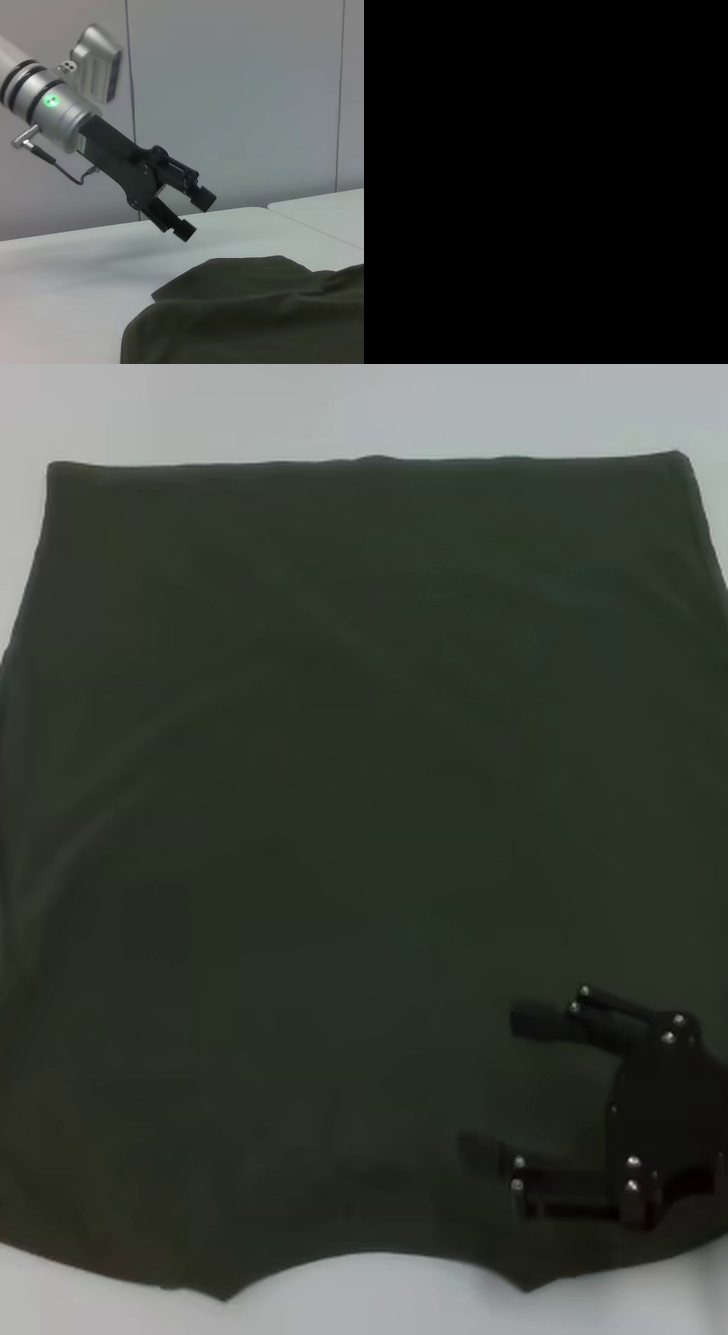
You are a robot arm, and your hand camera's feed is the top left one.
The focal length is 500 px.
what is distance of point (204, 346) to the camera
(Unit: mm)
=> About 430 millimeters
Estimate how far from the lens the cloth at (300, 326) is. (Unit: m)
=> About 0.450 meters
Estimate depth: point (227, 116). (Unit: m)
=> About 0.884 meters
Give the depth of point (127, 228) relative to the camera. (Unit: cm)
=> About 79.4 centimeters
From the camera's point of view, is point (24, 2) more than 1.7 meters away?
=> No
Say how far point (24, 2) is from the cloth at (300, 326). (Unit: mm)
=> About 593 millimeters
